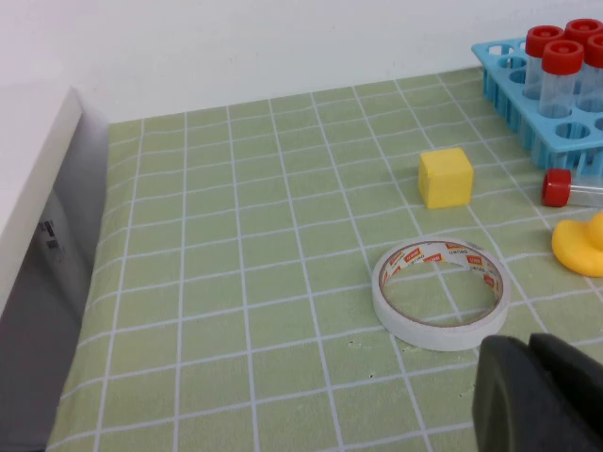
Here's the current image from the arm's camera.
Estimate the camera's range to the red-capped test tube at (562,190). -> 50.1cm
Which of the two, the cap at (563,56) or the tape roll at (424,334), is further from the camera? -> the cap
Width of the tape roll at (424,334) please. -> 9.7cm
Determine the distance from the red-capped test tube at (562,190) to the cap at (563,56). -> 11.4cm
